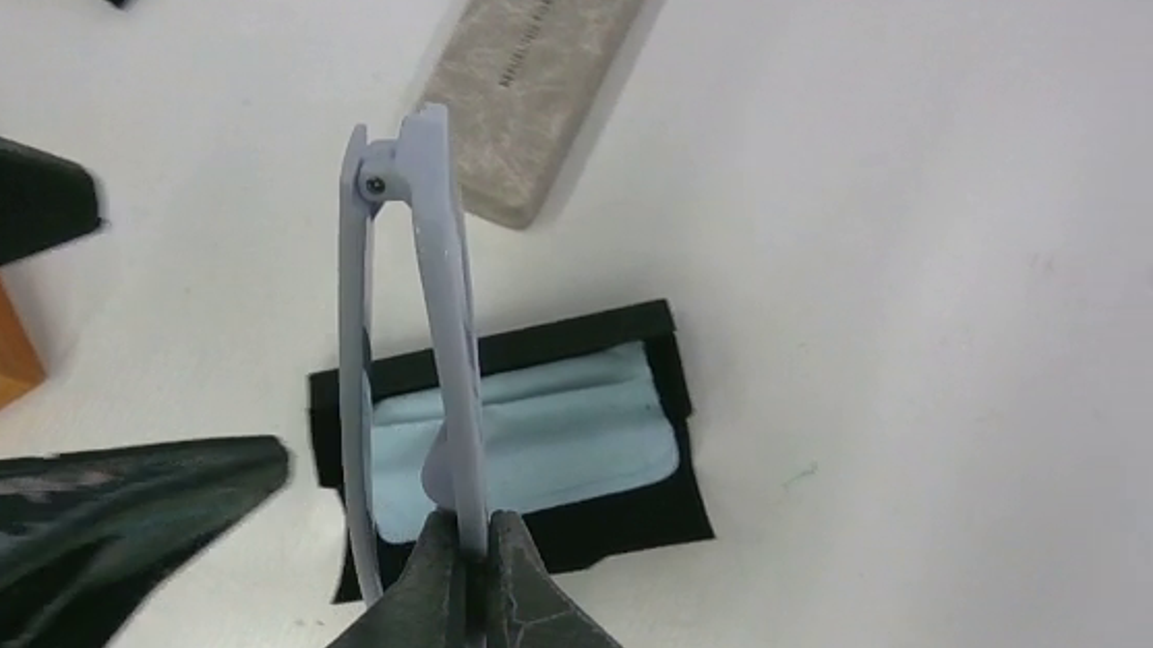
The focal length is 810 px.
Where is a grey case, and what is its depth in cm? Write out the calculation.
Pixel: (553, 61)
Endpoints: (460, 16), (599, 89)
Size in the image = sqrt((599 - 460)^2 + (89 - 16)^2) = 157 px
Physical size: about 7.0 cm
Depth = focal length * physical size / size in the image = 810 * 7.0 / 157 = 36.1 cm
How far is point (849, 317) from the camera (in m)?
0.356
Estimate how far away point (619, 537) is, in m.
0.331
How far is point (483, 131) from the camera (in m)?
0.351
